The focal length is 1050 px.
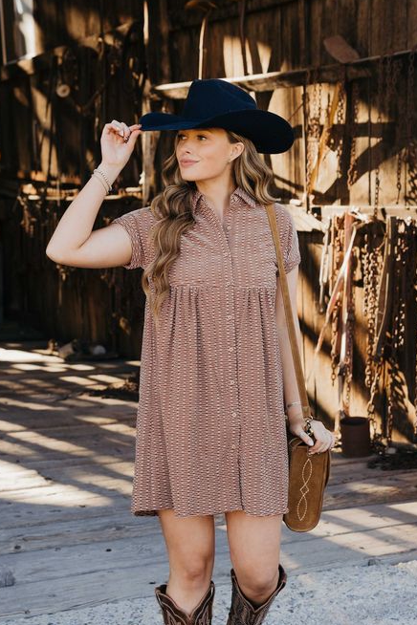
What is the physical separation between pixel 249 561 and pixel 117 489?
9.28 ft

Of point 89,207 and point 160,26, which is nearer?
point 89,207

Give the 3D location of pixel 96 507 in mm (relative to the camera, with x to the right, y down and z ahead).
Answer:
(-560, 974, 5194)

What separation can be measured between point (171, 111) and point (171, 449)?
5.94 m

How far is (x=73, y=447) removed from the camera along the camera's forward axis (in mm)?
6485

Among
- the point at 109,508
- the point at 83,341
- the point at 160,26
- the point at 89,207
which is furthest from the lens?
the point at 83,341

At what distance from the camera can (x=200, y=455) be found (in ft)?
8.91

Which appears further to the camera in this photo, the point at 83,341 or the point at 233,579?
the point at 83,341

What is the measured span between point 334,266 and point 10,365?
4181 millimetres

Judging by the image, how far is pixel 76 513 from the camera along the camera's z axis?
5103 millimetres

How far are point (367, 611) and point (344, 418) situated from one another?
2.56 m

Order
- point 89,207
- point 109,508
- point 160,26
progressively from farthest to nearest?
point 160,26, point 109,508, point 89,207

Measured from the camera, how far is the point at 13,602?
3955 mm

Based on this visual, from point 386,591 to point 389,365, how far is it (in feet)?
7.56

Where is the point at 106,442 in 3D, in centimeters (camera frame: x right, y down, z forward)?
(-64, 82, 660)

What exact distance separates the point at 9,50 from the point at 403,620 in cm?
1003

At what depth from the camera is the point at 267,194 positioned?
2.86 meters

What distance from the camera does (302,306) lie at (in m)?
7.14

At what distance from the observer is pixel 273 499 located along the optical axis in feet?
8.95

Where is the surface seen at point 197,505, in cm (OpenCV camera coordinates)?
(-3, 49, 267)

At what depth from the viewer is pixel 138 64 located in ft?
30.4

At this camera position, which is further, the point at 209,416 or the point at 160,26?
the point at 160,26

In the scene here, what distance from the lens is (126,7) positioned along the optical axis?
31.0 feet
